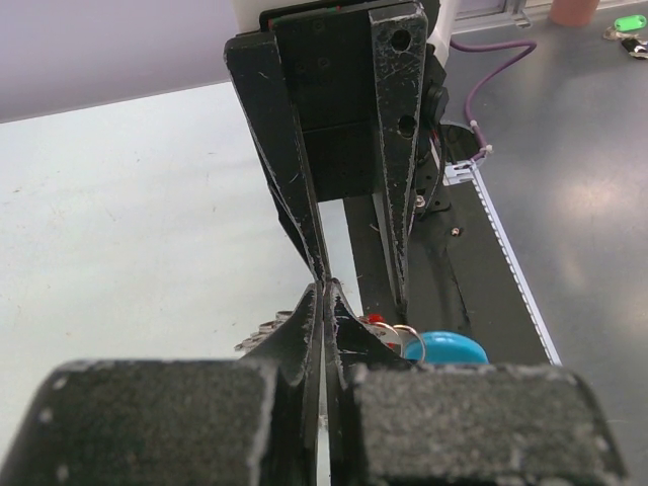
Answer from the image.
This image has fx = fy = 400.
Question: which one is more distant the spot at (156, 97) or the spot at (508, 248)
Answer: the spot at (156, 97)

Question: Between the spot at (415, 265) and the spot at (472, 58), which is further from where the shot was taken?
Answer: the spot at (472, 58)

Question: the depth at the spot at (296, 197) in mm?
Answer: 175 mm

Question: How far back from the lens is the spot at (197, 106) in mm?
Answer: 636 mm

